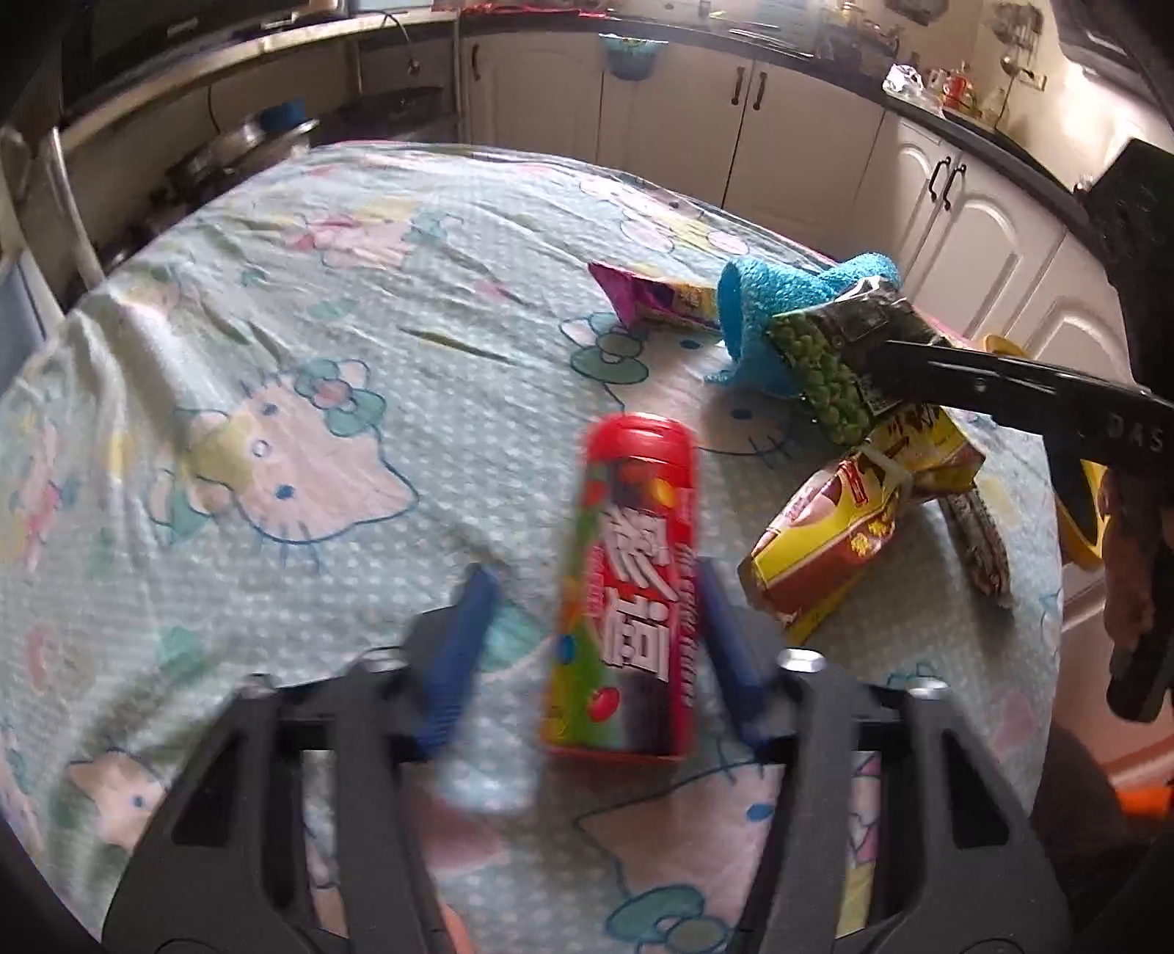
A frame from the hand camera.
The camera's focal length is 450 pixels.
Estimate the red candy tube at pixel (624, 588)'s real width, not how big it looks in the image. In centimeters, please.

3.1 cm.

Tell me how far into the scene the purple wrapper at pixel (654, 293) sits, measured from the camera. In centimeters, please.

17.4 cm.

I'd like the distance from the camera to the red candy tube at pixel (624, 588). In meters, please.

0.097 m.

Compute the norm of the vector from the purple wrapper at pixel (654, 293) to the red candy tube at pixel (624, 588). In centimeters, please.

12.6 cm.

